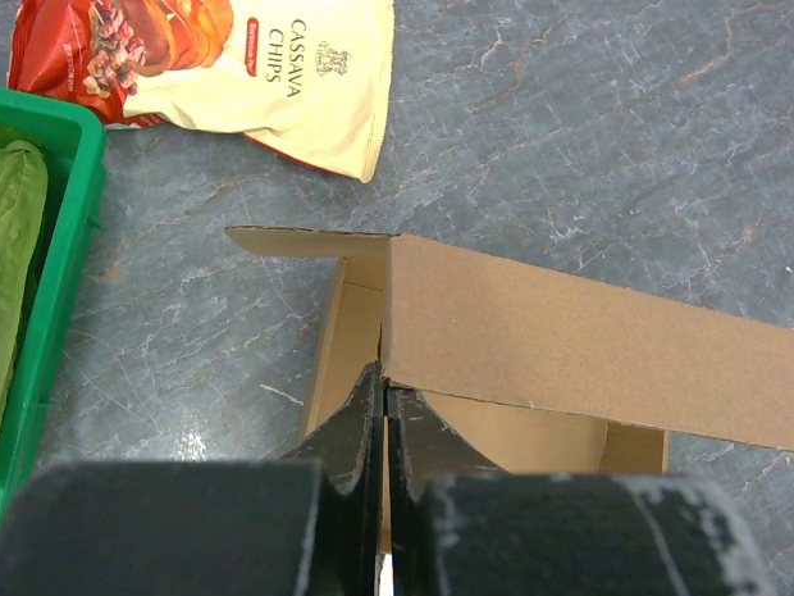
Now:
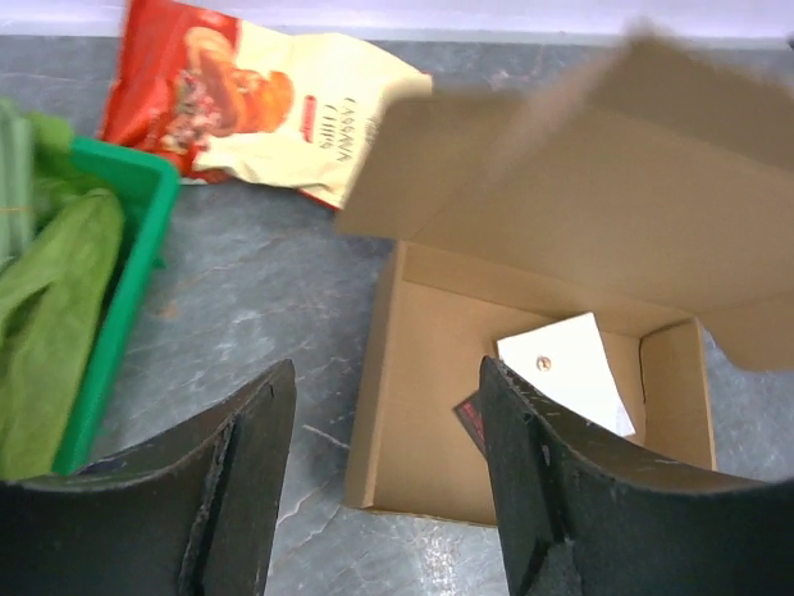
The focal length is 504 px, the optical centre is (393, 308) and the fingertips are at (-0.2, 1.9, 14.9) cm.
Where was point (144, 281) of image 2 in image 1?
[77, 246]
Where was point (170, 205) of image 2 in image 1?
[97, 162]
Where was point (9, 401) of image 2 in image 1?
out of view
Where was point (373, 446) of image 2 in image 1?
[310, 418]
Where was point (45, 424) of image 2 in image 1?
out of view
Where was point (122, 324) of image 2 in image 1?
[54, 300]
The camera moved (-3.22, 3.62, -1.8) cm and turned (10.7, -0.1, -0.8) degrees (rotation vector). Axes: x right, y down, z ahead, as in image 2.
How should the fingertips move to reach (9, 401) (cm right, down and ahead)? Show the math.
Same point in image 1: out of view, so can't triangulate
Depth ≈ 24.2 cm
Right of the camera ≈ -18.7 cm
Down from the camera ≈ 4.5 cm
From the fingertips = (right, down, depth) - fingertips = (-18.7, 4.5, 24.2) - (-0.2, 1.9, 14.9) = (-18.5, 2.6, 9.3) cm
Is that point where the fingertips would close? no
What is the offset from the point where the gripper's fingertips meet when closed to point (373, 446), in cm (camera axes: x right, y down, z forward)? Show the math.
Same point in image 1: (310, 418)
Lens distortion: small
Corrected for the turn = (310, 418) rotated by (-10.7, 0.1, 0.8) degrees = (304, 521)
Disparity in y = 521 - 446 = 75 px
Pixels from centre = 521 - 308 = 213 px
Depth = (focal length * move down - pixels from centre * move ahead) / disparity = (504 * 3.62 - 213 * (-1.8)) / 75 = (1824.48 - (-383.4)) / 75 = 2207.88 / 75 = 29.4 cm
Right of the camera = (x - centre x) * depth / focal length = (373 - 393) * 29.4 / 504 = -1.2 cm
Down from the camera = (y - centre y) * depth / focal length = (446 - 308) * 29.4 / 504 = 8.0 cm
From the fingertips = (right, down, depth) - fingertips = (-1.2, 8.0, 29.4) - (-0.2, 1.9, 14.9) = (-1.0, 6.1, 14.5) cm
Is that point where the fingertips would close? no
